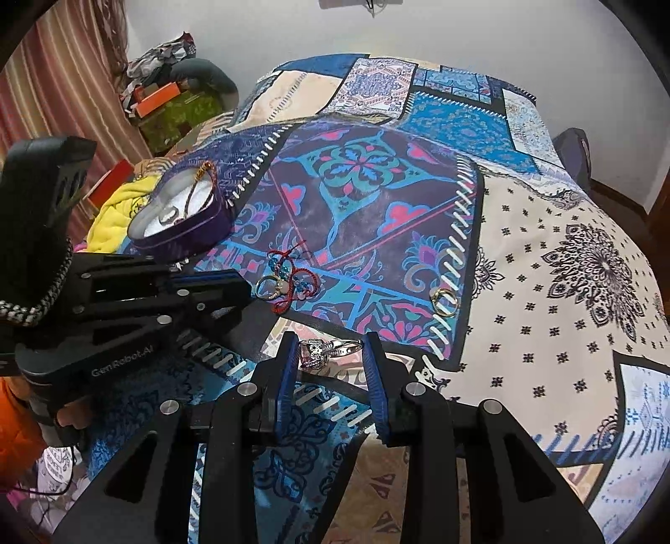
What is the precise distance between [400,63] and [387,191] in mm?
595

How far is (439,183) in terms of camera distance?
0.584 ft

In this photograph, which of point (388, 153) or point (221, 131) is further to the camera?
point (221, 131)

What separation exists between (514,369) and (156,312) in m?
0.18

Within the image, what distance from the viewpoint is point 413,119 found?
0.40 m

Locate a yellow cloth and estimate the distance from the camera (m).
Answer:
(117, 209), 0.408 m

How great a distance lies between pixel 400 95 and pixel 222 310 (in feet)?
1.81

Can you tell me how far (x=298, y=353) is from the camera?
0.11 metres

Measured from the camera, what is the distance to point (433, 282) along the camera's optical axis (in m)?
0.16

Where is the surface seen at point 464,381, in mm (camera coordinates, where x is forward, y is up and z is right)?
(113, -55, 72)

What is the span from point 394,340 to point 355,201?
0.11 metres

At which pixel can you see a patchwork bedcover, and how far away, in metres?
[544,260], 0.134 metres

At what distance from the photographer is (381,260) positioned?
17.3 centimetres

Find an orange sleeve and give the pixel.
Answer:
(16, 423)

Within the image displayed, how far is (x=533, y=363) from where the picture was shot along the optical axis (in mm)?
92

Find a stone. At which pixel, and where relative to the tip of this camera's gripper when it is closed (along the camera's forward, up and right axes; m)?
(322, 354), offset (0.009, -0.006, -0.003)

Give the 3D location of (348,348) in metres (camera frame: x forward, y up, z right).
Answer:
(0.139, -0.040, 0.012)

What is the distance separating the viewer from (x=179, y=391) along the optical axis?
12.9 cm

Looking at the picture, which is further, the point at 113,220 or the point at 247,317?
the point at 113,220

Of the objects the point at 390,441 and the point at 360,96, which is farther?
the point at 360,96

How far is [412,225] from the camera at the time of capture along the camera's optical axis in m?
0.17
